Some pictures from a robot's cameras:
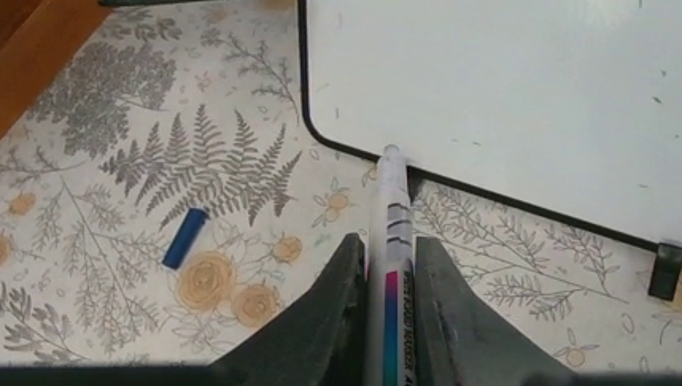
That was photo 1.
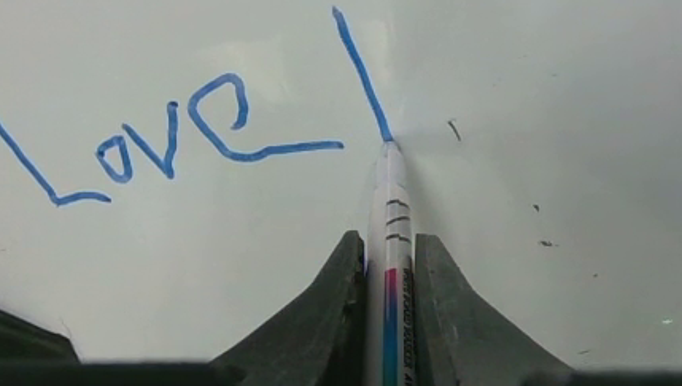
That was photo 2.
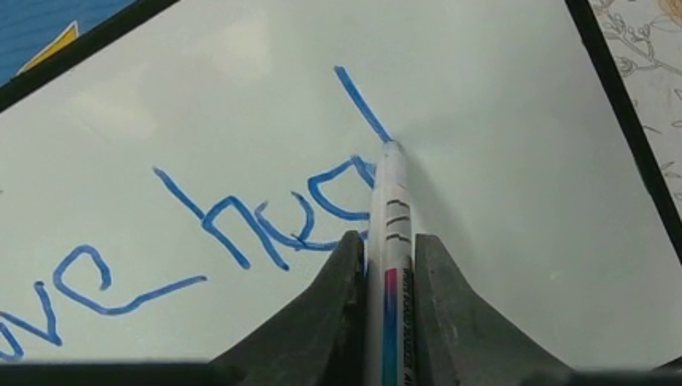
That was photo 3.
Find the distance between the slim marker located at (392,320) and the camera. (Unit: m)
0.117 m
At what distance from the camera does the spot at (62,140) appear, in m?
0.208 m
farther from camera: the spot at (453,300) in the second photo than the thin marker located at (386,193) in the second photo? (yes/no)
no
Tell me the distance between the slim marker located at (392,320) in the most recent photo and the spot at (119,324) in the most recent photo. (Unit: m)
0.148 m
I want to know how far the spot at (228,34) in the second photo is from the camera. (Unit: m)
0.192 m
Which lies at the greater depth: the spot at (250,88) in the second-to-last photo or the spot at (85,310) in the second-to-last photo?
the spot at (85,310) in the second-to-last photo
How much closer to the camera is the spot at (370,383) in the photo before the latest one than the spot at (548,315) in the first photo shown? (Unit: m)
0.271 m
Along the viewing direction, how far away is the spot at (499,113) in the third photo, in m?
0.193 m
